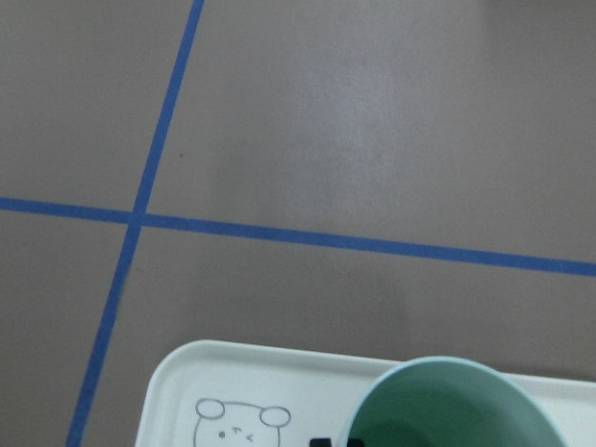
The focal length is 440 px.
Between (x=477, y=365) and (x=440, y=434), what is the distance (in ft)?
0.23

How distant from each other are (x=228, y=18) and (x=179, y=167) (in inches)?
5.98

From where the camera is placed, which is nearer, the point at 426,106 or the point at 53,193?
the point at 53,193

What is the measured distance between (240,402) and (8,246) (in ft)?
0.67

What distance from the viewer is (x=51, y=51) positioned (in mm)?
384

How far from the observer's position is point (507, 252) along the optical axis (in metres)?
0.32

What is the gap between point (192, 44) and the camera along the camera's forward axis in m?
0.39

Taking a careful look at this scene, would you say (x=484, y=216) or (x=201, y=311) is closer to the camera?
(x=201, y=311)

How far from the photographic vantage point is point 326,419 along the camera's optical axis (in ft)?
0.92

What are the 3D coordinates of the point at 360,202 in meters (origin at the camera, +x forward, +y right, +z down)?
(0.335, 0.048, -0.016)

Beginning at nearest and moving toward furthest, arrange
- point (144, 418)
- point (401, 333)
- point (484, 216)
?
point (144, 418), point (401, 333), point (484, 216)

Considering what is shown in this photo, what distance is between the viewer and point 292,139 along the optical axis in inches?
13.93

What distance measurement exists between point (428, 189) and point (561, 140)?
119 millimetres

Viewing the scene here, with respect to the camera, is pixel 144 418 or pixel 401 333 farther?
pixel 401 333

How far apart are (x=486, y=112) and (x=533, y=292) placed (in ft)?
0.49

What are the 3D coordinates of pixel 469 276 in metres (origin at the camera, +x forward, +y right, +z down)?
(0.315, 0.122, 0.038)

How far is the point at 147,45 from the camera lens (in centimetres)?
38.6

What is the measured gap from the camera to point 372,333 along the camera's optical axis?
0.30 metres

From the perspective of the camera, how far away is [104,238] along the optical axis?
1.068 feet

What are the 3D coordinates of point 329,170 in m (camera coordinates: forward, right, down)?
(0.344, 0.024, -0.041)

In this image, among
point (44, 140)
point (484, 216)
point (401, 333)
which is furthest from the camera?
point (44, 140)

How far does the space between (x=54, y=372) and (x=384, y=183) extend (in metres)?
0.27

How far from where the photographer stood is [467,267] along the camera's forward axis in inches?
12.50
